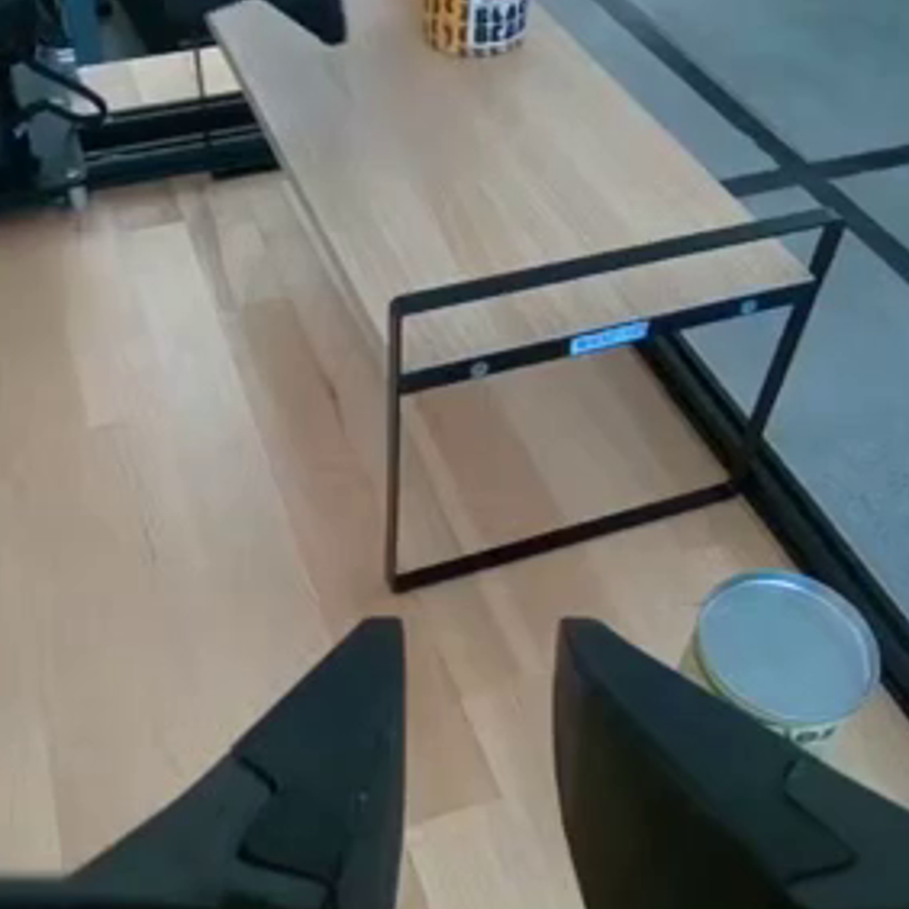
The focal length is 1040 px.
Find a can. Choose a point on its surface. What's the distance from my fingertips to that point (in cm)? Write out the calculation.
Where the fingertips would meet: at (472, 672), depth ≈ 10.9 cm
Can: at (781, 652), depth ≈ 39.5 cm
Ahead = object depth − fingertip depth = 39.5 − 10.9 = 28.6 cm
Right of the fingertips ≈ 14.6 cm
Down from the fingertips ≈ 4.2 cm
Straight-line distance = √(ahead² + right² + down²) = √(28.6² + 14.6² + 4.2²) = 32.4 cm
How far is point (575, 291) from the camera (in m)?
0.454
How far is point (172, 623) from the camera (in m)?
0.517
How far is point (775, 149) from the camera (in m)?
2.434
